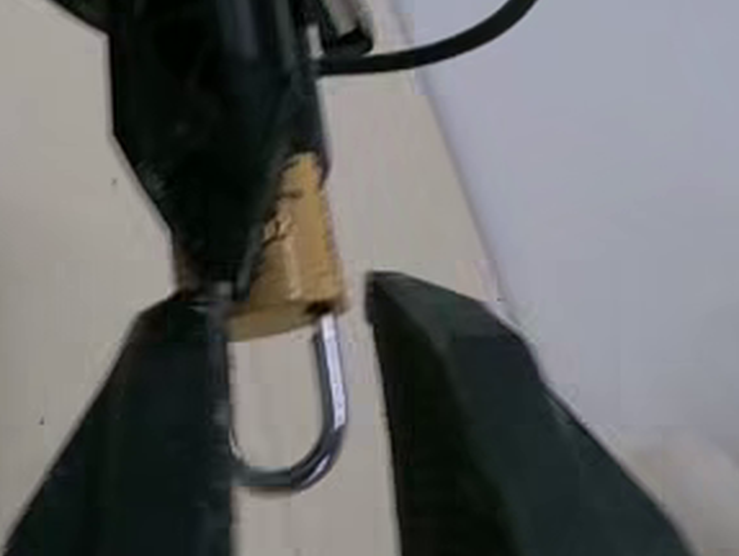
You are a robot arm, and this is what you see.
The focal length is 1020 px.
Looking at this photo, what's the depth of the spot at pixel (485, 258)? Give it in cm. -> 80.5 cm
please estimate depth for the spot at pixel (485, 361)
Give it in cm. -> 8.0 cm
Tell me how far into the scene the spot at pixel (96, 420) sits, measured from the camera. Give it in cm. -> 7.7 cm
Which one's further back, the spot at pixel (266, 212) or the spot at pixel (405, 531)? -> The spot at pixel (266, 212)
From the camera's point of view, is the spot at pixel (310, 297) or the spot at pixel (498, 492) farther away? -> The spot at pixel (310, 297)
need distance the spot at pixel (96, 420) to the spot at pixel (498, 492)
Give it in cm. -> 3.0 cm
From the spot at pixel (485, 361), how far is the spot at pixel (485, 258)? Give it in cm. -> 72.9 cm
